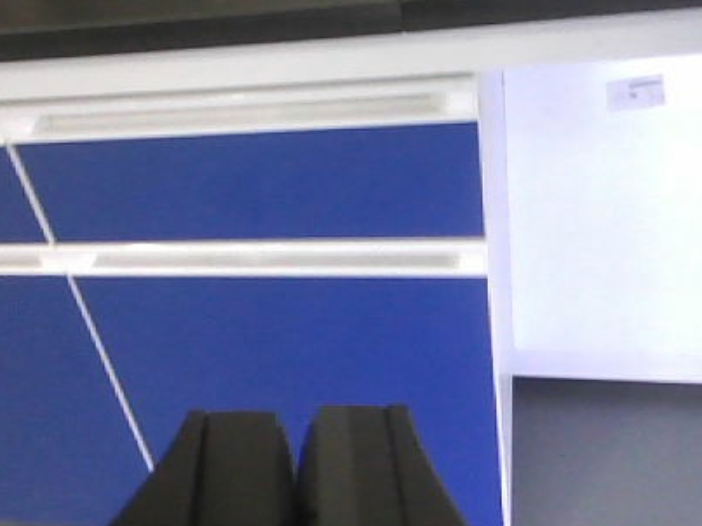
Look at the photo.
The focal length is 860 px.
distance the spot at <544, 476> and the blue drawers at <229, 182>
Best guess: 70.7 centimeters.
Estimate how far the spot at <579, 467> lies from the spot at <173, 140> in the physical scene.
They're about 77.0 centimeters apart.
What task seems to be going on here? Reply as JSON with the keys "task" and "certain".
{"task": "possibly approaching the drawers to open one", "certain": false}
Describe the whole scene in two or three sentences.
The camera faces a cabinet with blue drawer fronts, each with a pale strip along its top edge. To the right is a white panel with a small label on it, above a grey area. Two dark gripper fingers reach up from the bottom of the view.
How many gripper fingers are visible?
Two fingers
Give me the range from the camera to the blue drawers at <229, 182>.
Looks like 70.2 centimeters.
